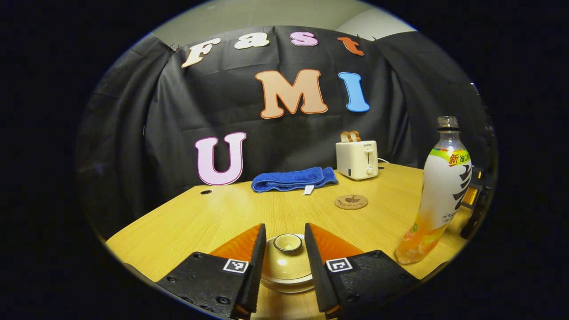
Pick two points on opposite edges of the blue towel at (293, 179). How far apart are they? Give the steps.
Real span ≈ 34.8 cm
Edges: (251, 185), (334, 175)
Span in the image = sqrt((334 - 251)^2 + (185 - 175)^2) = 84 px
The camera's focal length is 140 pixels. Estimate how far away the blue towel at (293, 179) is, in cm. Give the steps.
Distance from the camera = focal length * real span / span in the image = 140 * 34.8 / 84 = 58.0 cm
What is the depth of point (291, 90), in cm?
67.4
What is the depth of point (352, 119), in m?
0.703
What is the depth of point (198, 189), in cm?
62.9
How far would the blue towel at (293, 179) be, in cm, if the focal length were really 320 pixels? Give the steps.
Distance from the camera = focal length * real span / span in the image = 320 * 34.8 / 84 = 132.6 cm
